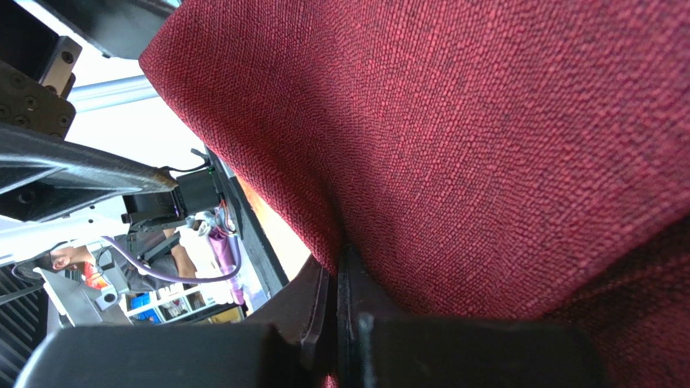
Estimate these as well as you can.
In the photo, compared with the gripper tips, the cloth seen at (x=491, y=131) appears higher.
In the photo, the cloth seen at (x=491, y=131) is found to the right of the gripper.
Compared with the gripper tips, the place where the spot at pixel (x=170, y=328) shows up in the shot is lower.
